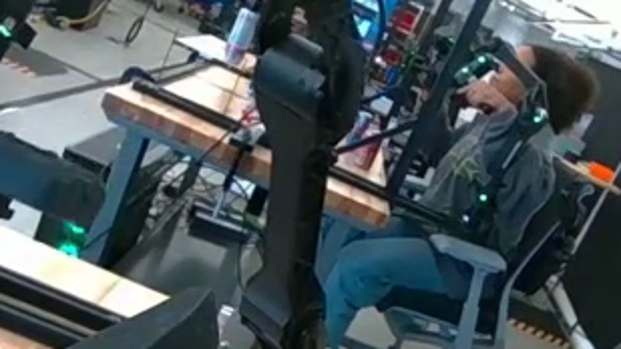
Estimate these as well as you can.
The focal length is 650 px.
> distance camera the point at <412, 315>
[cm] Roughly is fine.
The camera is 195 centimetres from the point at <412, 315>.
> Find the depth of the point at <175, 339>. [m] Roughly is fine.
0.09 metres from the camera.
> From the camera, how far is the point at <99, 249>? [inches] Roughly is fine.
Looks like 81 inches.
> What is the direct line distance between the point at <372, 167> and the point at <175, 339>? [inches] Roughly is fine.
Roughly 82 inches in a straight line.
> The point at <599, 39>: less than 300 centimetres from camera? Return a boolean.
False
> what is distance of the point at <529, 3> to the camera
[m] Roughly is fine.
The depth is 5.09 metres.
